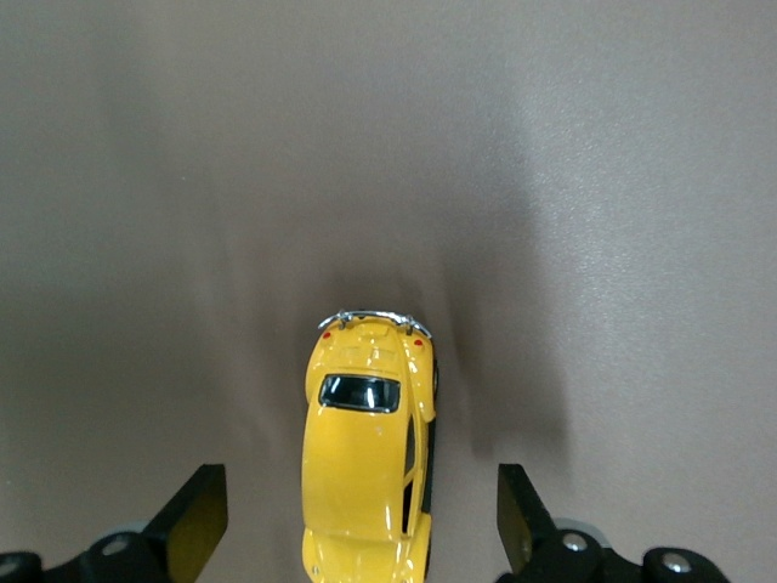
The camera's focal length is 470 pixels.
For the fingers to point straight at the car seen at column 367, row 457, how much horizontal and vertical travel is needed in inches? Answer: 0.1 inches right, 0.5 inches up
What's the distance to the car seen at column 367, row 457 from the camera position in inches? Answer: 5.9 inches
